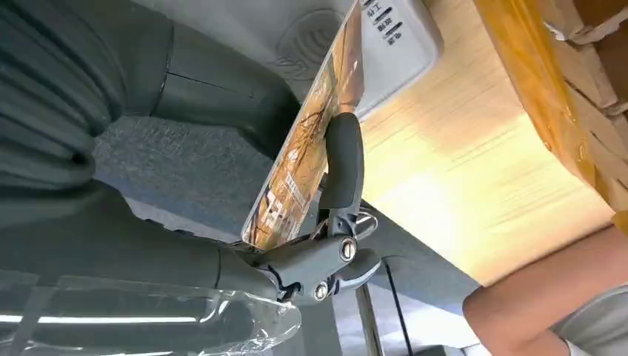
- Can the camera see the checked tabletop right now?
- No
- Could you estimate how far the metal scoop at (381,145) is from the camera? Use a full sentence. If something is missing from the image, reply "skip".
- skip
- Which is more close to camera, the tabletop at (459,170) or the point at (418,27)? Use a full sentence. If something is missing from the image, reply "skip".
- Of the tabletop at (459,170) and the point at (418,27), the one in front from the camera's view is the point at (418,27).
